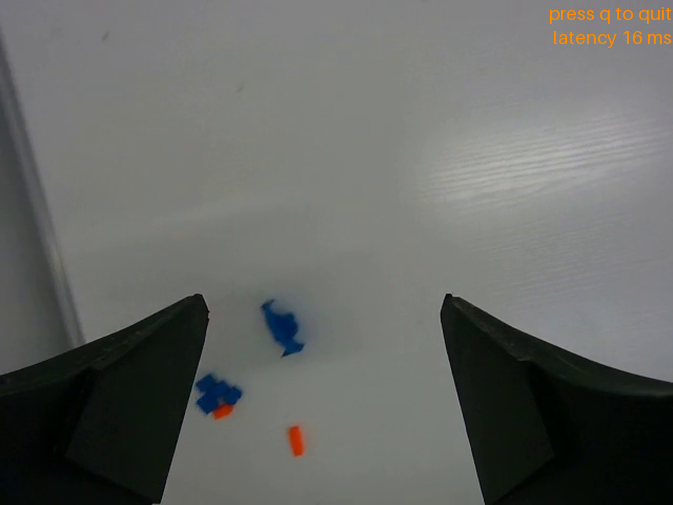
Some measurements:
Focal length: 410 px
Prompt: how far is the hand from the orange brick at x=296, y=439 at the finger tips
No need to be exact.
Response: I estimate 268 mm.

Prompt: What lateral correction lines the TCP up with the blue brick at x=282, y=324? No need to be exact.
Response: Looks like 41 mm left.

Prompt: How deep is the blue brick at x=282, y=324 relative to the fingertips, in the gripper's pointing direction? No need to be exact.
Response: I'd say 95 mm.

